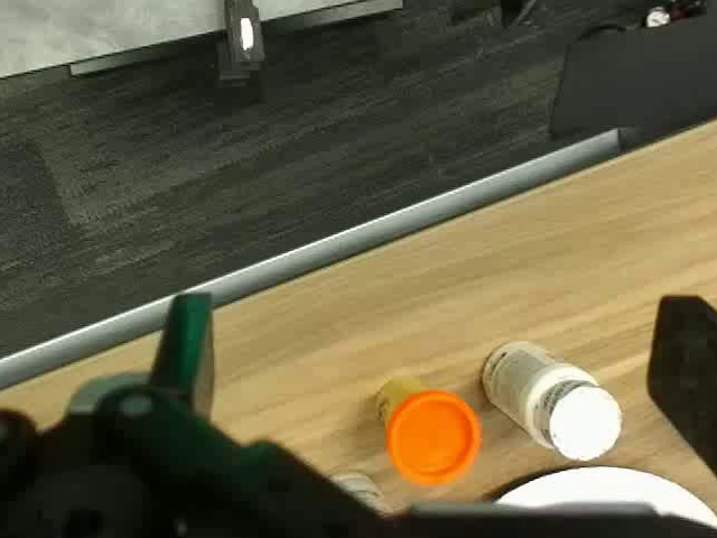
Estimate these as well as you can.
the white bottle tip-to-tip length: 3.5 inches
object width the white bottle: 1.8 inches
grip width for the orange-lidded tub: 2.1 inches
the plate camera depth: 19.5 inches
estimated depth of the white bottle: 16.9 inches
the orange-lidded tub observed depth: 17.6 inches
